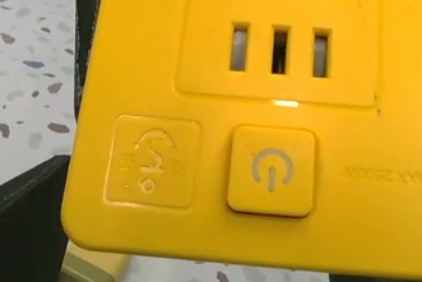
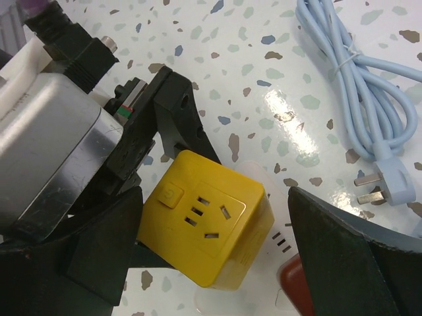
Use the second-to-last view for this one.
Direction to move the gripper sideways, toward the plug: right.
